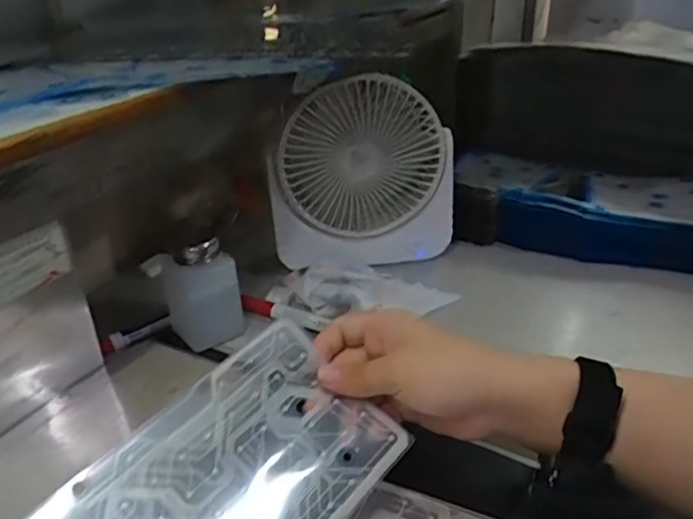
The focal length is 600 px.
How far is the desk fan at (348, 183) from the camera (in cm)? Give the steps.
Opposite edges: (362, 73), (361, 264)
Physical span ≈ 19.2 cm
Apparent span = sqrt((362 - 361)^2 + (264 - 73)^2) = 191 px
Distance = focal length * physical span / apparent span = 600 * 19.2 / 191 = 60.3 cm
